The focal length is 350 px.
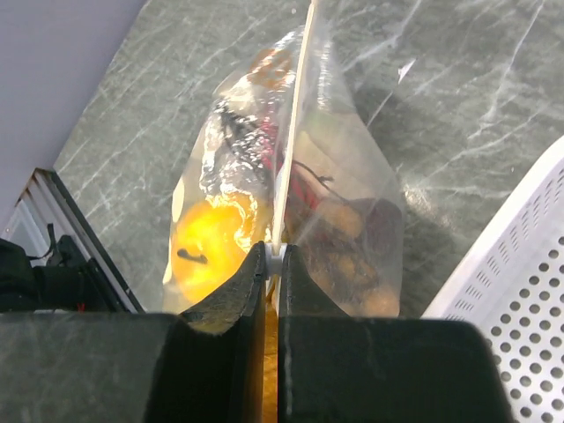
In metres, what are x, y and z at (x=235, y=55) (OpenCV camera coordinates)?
(-0.072, -0.210, 0.468)

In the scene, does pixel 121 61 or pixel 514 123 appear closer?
pixel 514 123

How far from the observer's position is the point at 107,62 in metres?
0.634

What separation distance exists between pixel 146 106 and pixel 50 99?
227 mm

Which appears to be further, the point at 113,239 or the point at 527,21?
the point at 113,239

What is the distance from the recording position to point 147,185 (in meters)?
0.508

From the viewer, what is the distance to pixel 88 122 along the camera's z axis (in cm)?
62.5

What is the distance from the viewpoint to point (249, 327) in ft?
0.227

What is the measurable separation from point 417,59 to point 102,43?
0.569 metres

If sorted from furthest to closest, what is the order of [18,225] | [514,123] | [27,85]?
[18,225]
[27,85]
[514,123]

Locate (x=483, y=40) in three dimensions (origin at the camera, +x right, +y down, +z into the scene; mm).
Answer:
(178, -154, 313)

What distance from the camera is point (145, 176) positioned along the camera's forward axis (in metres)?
0.514

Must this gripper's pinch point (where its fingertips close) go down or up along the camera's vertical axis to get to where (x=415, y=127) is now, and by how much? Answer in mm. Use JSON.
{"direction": "up", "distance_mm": 97}

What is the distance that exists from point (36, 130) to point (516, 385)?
79.7cm

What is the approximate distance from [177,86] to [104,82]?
207mm

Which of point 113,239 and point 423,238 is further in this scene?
point 113,239

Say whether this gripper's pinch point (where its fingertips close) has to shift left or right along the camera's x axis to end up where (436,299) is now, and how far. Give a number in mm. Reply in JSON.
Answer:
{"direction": "right", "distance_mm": 98}

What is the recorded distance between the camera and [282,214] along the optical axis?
0.149 m

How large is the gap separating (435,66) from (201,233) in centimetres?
27.7

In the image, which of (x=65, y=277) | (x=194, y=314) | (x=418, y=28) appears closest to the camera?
(x=194, y=314)

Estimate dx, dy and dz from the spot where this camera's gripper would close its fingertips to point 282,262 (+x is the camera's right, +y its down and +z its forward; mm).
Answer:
(3, 0, -26)

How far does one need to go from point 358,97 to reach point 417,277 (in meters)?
0.192

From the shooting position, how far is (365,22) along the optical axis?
37.7cm

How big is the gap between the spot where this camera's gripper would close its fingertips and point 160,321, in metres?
0.115

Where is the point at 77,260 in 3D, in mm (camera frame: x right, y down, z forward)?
(-335, 81, 546)

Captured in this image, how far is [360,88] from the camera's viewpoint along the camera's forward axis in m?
0.365

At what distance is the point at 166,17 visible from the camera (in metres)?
0.565
